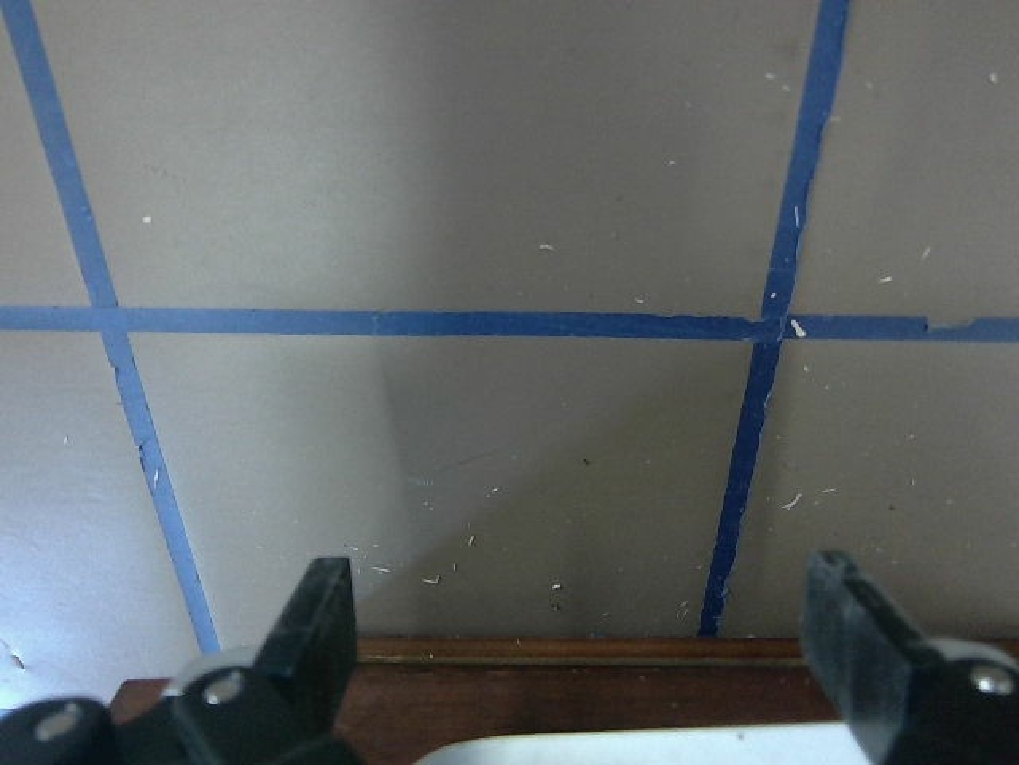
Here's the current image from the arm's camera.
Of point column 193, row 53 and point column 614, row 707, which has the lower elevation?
point column 193, row 53

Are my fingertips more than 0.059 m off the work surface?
yes

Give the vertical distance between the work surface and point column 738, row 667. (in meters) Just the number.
0.015

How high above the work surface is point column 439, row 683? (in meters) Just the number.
0.026

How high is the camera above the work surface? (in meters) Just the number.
0.240

